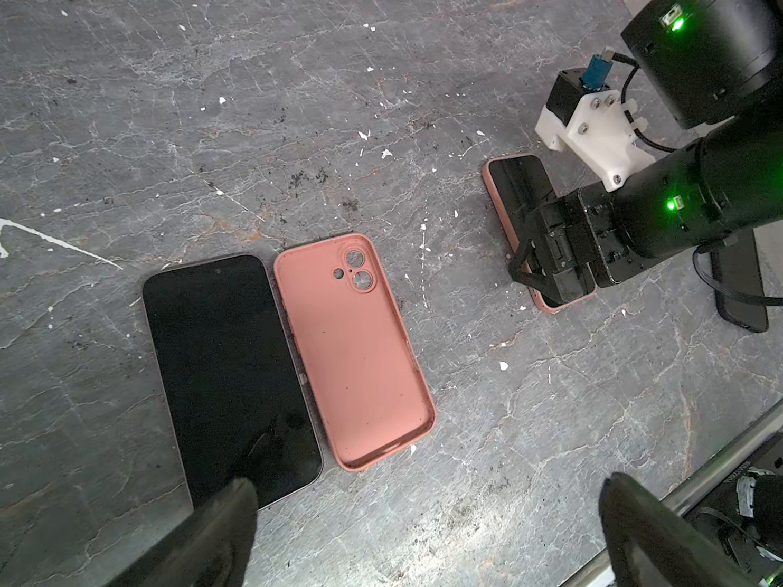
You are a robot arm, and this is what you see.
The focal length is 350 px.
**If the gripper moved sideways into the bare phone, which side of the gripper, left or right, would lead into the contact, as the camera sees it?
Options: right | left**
left

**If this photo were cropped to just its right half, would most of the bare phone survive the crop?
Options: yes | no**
no

